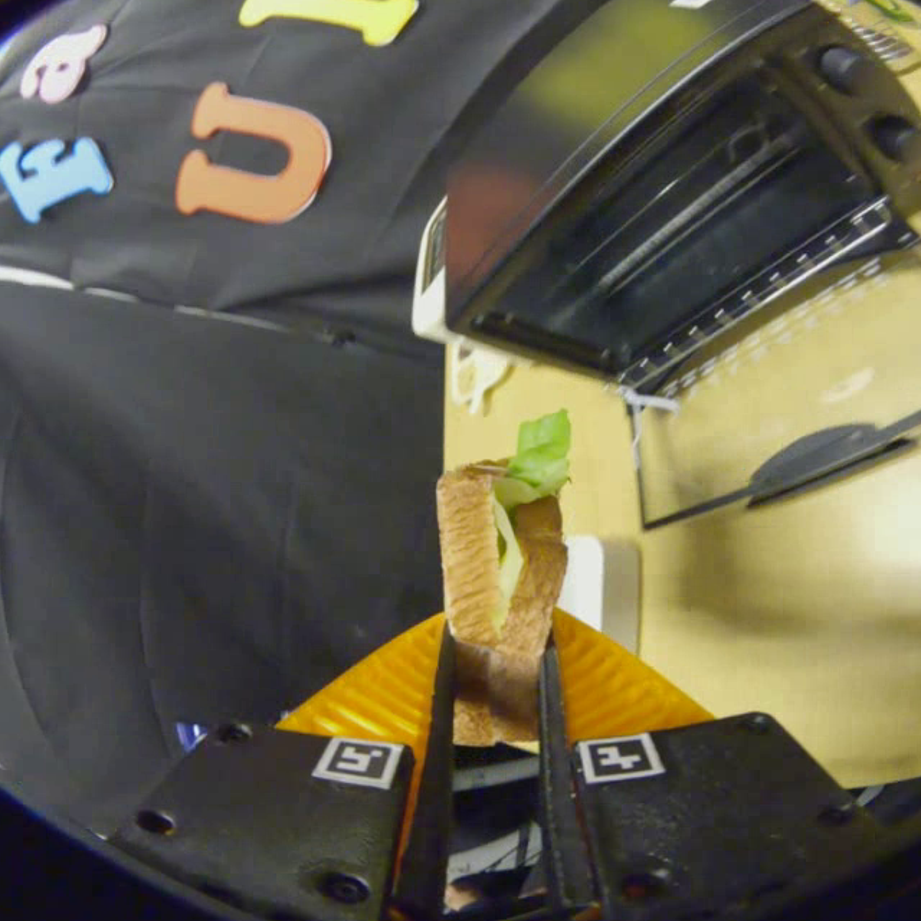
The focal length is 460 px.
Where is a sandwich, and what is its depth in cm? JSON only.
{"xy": [487, 599], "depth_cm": 11.6}
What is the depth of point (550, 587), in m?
0.12
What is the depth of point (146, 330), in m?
0.82
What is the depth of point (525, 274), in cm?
27.3
